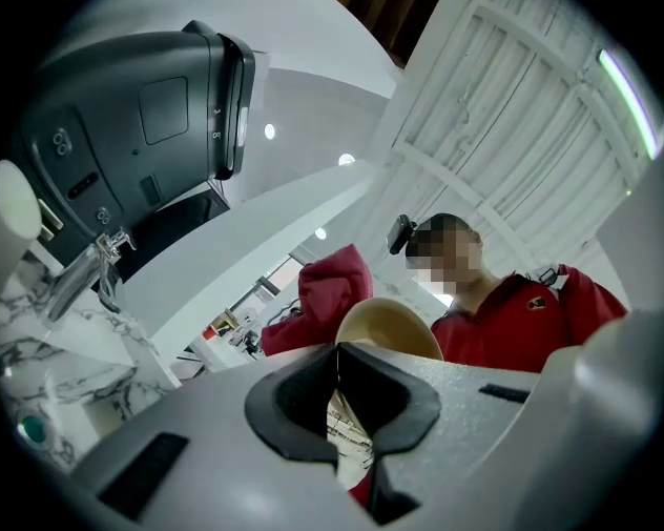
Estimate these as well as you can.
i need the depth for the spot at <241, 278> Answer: 0.53 m
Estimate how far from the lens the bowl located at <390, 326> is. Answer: 0.14 m
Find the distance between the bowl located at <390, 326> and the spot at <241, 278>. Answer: 0.54 m
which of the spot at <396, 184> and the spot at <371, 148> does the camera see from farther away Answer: The spot at <396, 184>
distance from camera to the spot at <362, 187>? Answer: 1.21 m
